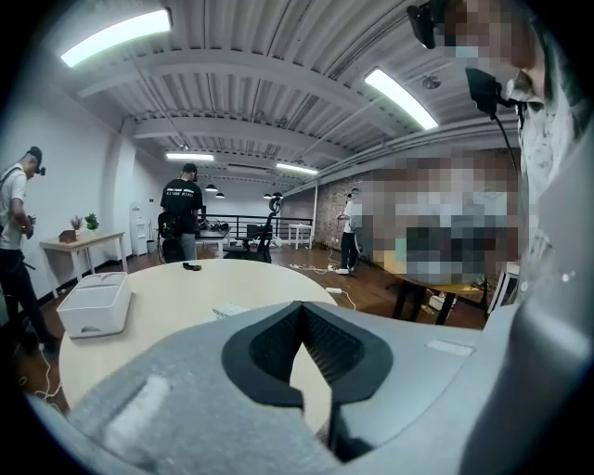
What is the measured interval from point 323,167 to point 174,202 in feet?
15.864

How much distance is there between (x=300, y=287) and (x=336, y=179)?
452.6cm

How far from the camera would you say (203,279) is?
1.860 ft

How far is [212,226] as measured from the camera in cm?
221.8

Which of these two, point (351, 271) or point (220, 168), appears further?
point (220, 168)

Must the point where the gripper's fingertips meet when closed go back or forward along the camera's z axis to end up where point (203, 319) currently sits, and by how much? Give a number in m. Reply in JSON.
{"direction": "forward", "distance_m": 0.223}

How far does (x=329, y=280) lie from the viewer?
2.394 m

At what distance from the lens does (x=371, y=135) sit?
2.495 meters

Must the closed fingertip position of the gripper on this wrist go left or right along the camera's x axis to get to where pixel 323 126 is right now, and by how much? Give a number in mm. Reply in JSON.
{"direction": "right", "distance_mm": 525}

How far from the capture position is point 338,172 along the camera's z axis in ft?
14.176

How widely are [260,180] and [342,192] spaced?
9.705ft

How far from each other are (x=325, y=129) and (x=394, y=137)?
4.706ft

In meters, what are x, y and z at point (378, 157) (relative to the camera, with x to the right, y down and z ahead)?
(1.959, -1.893, 2.903)

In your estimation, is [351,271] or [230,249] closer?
[230,249]

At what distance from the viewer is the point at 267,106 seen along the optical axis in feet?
6.359

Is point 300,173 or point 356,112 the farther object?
point 300,173

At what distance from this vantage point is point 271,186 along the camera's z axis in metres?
5.128

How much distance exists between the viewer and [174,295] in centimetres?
39.9

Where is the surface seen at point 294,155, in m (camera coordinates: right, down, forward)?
(-0.107, -2.496, 4.074)

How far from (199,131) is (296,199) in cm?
368.9

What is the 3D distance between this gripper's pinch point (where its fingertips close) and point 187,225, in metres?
1.660

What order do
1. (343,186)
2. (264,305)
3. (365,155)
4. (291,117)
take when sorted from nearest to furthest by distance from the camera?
(264,305) → (291,117) → (365,155) → (343,186)

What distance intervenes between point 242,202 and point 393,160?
479.6 cm

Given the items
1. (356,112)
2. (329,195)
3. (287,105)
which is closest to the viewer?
(356,112)

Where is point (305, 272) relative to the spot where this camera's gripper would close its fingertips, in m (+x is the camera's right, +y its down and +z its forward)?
(0.146, 0.701, 2.613)

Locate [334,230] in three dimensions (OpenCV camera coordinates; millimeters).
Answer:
(1231, -131, 4631)

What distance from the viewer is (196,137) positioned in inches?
107.69
